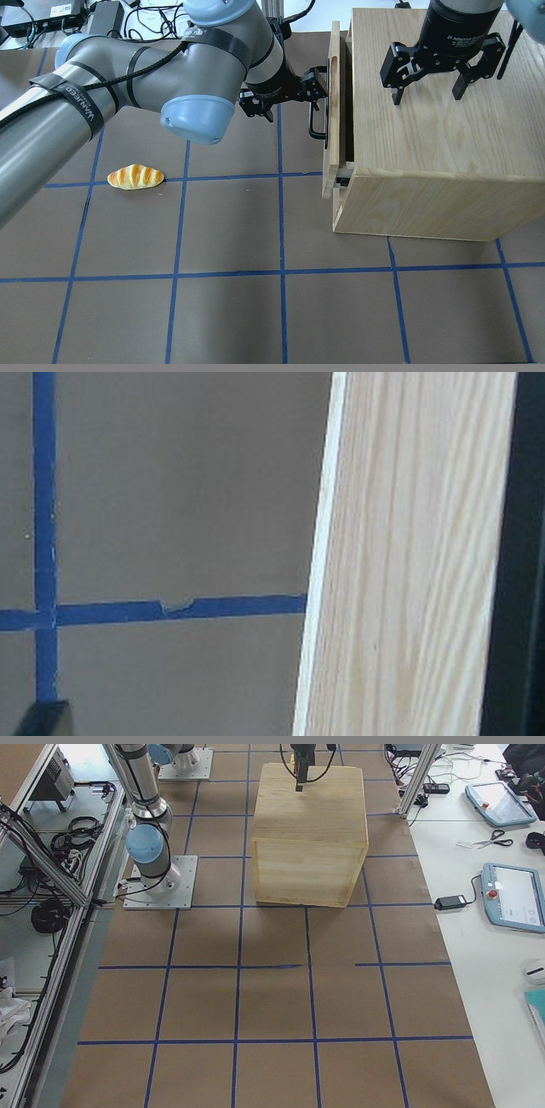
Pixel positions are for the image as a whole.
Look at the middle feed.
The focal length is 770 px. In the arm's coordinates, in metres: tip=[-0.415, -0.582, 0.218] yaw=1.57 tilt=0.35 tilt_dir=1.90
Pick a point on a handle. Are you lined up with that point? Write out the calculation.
Handle: pixel (537, 605)
Going straight down, the gripper lands at: (132, 578)
Error right in the image ≈ 0.029 m
Error up in the image ≈ 0.029 m (measured in the arm's xy plane; from this camera angle, the point appears below the landing spot)
Image right, in the arm's axes = (cos(yaw), sin(yaw)) = (cos(1.57), sin(1.57)) = (0.001, 1.000)
Image up, in the arm's axes = (-sin(yaw), cos(yaw)) = (-1.000, 0.001)
Move = error right · image right + error up · image up = 0.029 · (0.001, 1.000) + 0.029 · (-1.000, 0.001) = (-0.029, 0.029) m
Goal = tip + move = (-0.415, -0.582) + (-0.029, 0.029) = (-0.444, -0.553) m
Distance to move = √((-0.029)² + 0.029²) = 0.041 m
Lined up (within 0.02 m)? 0.041 ≥ 0.02, so no
